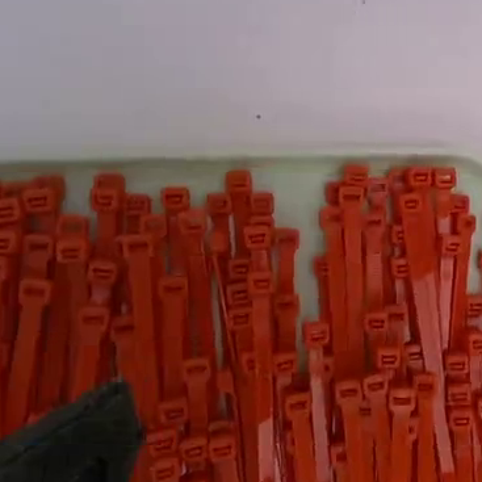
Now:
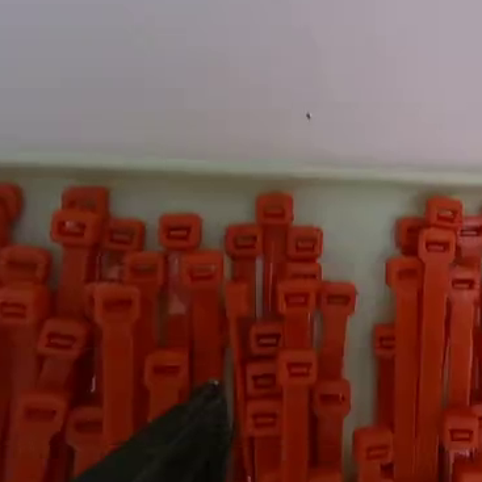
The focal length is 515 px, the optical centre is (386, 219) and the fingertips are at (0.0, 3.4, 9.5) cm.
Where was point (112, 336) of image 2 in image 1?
[135, 268]
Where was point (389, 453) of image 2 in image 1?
[326, 337]
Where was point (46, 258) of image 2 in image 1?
[86, 222]
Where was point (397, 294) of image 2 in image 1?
[327, 233]
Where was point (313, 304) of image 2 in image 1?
[268, 241]
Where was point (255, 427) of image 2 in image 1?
[235, 324]
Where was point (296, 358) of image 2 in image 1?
[259, 276]
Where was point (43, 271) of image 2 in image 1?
[85, 230]
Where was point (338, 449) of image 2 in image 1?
[293, 337]
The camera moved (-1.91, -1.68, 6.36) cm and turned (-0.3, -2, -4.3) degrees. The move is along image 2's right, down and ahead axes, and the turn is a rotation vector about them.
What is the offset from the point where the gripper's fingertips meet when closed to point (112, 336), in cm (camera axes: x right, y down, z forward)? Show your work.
Same point in image 1: (135, 268)
Lens distortion: small
Corrected for the turn = (135, 268) rotated by (0.3, 2, 4.3) degrees = (154, 247)
Parallax in y = 247 − 336 = -89 px
Pixels from centre = 247 − 219 = 28 px
Depth = (focal length × move down − pixels from centre × move ahead) ÷ parallax = (515 × (-1.68) − 28 × 6.36) ÷ (-89) = (-865.2 − 178.08) ÷ (-89) = -1043.28 ÷ (-89) = 11.7 cm
Right of the camera = (x − centre x) × depth ÷ focal length = (112 − 386) × 11.7 ÷ 515 = -6.2 cm
Down from the camera = (y − centre y) × depth ÷ focal length = (336 − 219) × 11.7 ÷ 515 = 2.7 cm
Offset = (right, down, depth) − fingertips = (-6.2, 2.7, 11.7) − (0.0, 3.4, 9.5) = (-6.2, -0.7, 2.2) cm
Would closing now pinch that exact spot? no
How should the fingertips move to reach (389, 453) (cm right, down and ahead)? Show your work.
Same point in image 1: (326, 337)
Lens distortion: small
Corrected for the turn = (326, 337) rotated by (0.3, 2, 4.3) degrees = (336, 330)
Parallax in y = 330 − 453 = -123 px
Pixels from centre = 330 − 219 = 111 px
Depth = (focal length × move down − pixels from centre × move ahead) ÷ parallax = (515 × (-1.68) − 111 × 6.36) ÷ (-123) = (-865.2 − 705.96) ÷ (-123) = -1571.16 ÷ (-123) = 12.8 cm
Right of the camera = (x − centre x) × depth ÷ focal length = (389 − 386) × 12.8 ÷ 515 = 0.1 cm
Down from the camera = (y − centre y) × depth ÷ focal length = (453 − 219) × 12.8 ÷ 515 = 5.8 cm
Offset = (right, down, depth) − fingertips = (0.1, 5.8, 12.8) − (0.0, 3.4, 9.5) = (0.1, 2.4, 3.3) cm
Would closing now pinch that exact spot? no
